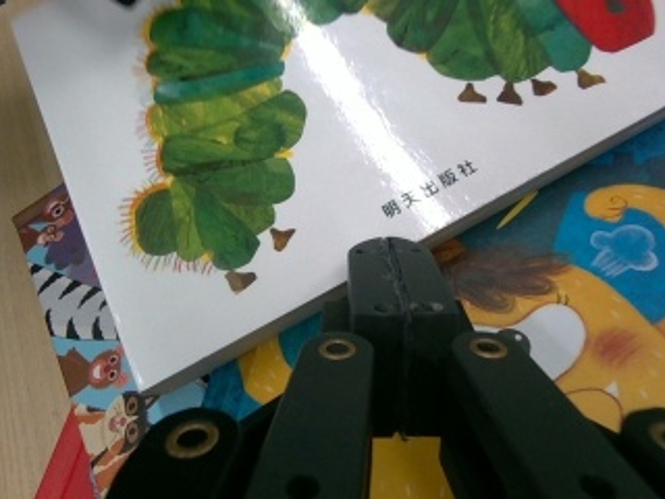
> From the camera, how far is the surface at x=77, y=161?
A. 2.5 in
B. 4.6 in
B. 4.6 in
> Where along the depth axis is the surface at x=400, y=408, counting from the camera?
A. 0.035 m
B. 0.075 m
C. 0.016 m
B. 0.075 m
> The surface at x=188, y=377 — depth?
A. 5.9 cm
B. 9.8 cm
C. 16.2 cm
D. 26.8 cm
B. 9.8 cm
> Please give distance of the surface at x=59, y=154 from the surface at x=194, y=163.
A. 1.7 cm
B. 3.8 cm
B. 3.8 cm
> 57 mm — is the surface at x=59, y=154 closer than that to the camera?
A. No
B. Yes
A. No
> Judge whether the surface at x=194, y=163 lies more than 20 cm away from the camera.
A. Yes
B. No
B. No
